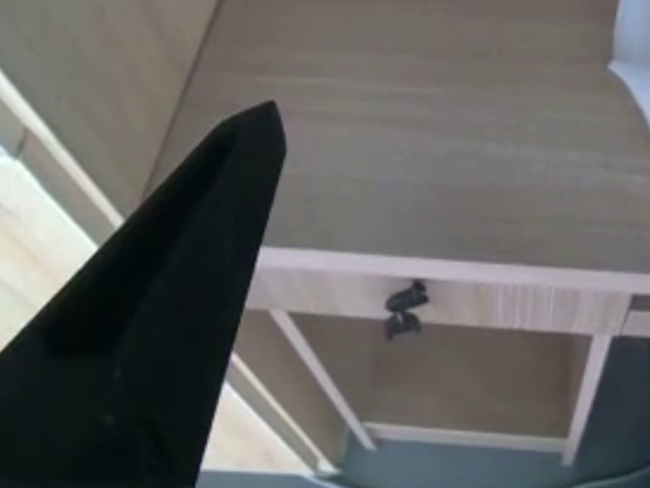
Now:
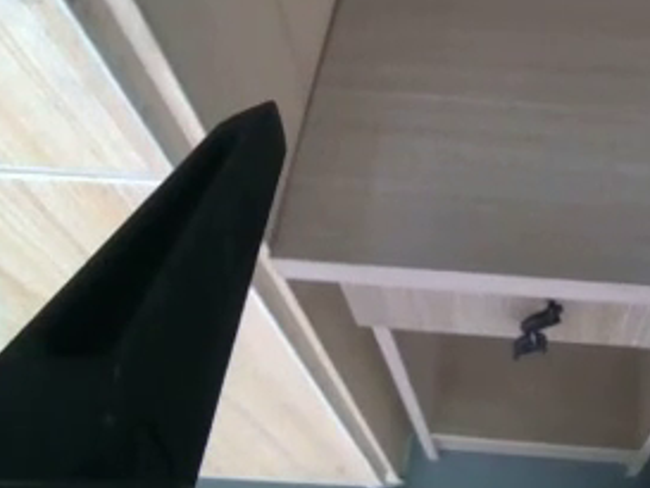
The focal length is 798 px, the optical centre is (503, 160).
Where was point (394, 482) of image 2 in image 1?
[328, 470]
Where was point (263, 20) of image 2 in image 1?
[114, 1]
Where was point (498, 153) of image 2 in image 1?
[368, 135]
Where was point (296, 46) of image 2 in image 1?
[165, 29]
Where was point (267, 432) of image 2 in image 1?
hidden
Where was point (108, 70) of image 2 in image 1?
out of view
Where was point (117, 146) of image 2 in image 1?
out of view
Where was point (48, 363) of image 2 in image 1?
on the gripper
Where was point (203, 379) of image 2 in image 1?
on the gripper
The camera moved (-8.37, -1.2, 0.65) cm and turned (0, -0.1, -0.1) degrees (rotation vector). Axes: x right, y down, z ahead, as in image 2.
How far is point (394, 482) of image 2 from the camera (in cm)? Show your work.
In image 1: (328, 470)
Lens distortion: small
With the camera's turn undone = (328, 470) rotated by (0, 0.1, 0.1) degrees = (329, 470)
Disparity in x = 329 - 394 = -65 px
Pixels from centre = 329 - 503 = -174 px
Depth = (focal length × move right - pixels from centre × move ahead) / disparity = (798 × (-8.37) - (-174) × 0.65) / (-65) = (-6679.26 - (-113.1)) / (-65) = -6566.16 / (-65) = 101.0 cm
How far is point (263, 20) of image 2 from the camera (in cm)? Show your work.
In image 1: (114, 1)
Lens distortion: small
With the camera's turn undone = (114, 1) rotated by (0, 0.1, 0.1) degrees = (116, 0)
Disparity in x = 116 - 263 = -147 px
Pixels from centre = 116 - 503 = -387 px
Depth = (focal length × move right - pixels from centre × move ahead) / disparity = (798 × (-8.37) - (-387) × 0.65) / (-147) = (-6679.26 - (-251.55)) / (-147) = -6427.71 / (-147) = 43.7 cm
